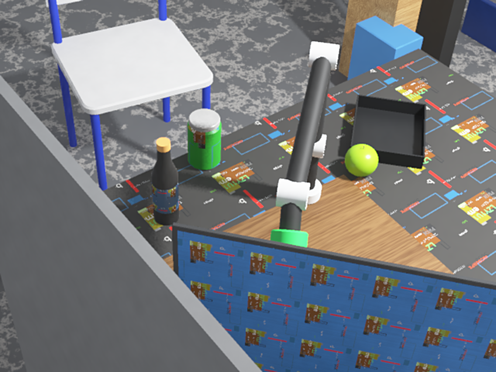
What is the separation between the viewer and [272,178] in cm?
196.5

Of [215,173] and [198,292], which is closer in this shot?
[198,292]

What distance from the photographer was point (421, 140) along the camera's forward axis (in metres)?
2.092

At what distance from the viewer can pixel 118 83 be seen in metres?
2.504

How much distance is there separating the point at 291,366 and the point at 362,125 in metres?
0.910

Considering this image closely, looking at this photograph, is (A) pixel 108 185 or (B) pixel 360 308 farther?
(A) pixel 108 185

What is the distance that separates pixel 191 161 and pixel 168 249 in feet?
0.918

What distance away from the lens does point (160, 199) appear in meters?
1.775

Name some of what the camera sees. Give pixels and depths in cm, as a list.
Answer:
- tray (391,129): 212.1 cm

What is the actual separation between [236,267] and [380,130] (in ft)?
3.255

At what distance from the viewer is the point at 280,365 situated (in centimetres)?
139.7

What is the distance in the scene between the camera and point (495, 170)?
6.637 feet

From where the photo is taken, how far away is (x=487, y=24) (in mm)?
3522

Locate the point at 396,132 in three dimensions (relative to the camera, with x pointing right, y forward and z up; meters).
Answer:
(0.400, 2.112, 0.143)

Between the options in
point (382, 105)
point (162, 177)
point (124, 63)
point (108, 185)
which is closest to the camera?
point (162, 177)

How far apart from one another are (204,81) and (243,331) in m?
1.328

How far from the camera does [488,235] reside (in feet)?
6.074

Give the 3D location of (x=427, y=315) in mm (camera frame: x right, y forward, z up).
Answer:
(280, 1223, -202)
